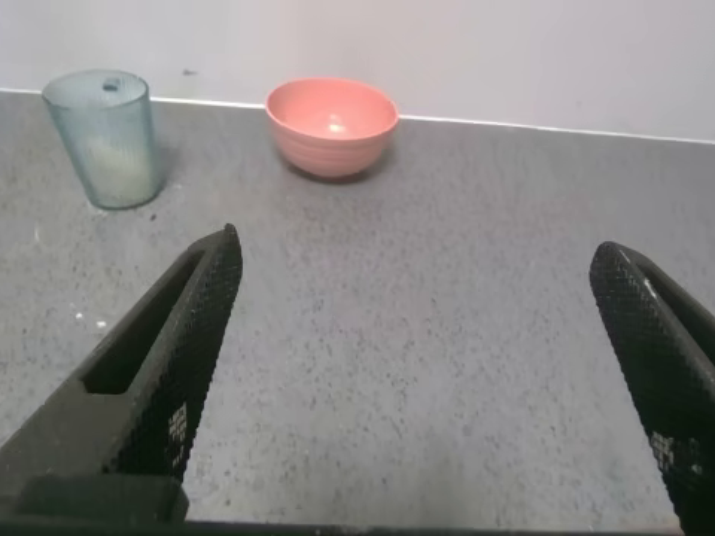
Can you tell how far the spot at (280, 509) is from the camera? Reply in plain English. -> The spot at (280, 509) sits about 29cm away.
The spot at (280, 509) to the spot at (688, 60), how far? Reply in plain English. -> Straight line: 75cm.
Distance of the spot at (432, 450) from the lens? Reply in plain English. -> About 32cm from the camera.
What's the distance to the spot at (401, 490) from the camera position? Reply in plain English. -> It's about 30cm away.
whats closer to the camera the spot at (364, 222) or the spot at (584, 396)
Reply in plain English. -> The spot at (584, 396) sits closer.
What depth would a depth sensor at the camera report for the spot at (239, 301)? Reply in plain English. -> Estimated at 41cm.
